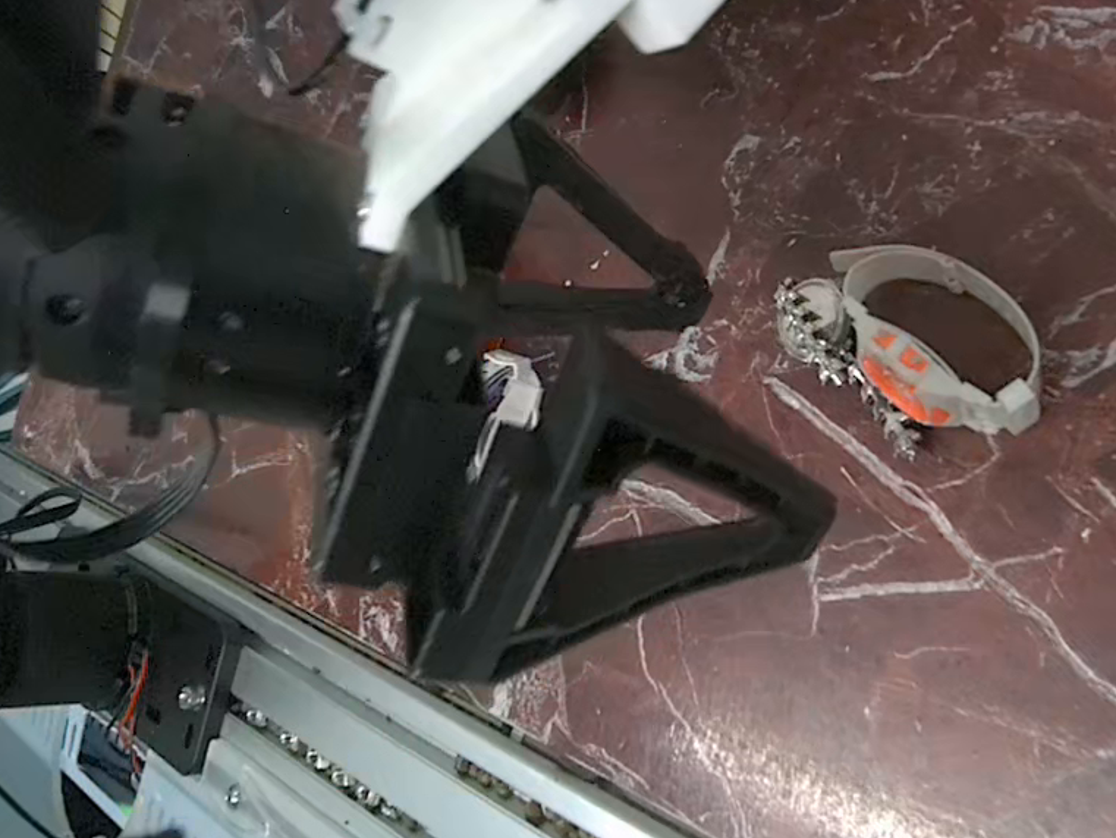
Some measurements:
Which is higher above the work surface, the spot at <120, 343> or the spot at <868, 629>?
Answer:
The spot at <120, 343> is higher.
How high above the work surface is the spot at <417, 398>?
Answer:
Its height is 18.0 cm.
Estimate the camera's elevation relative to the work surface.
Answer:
It's 29.5 cm up.
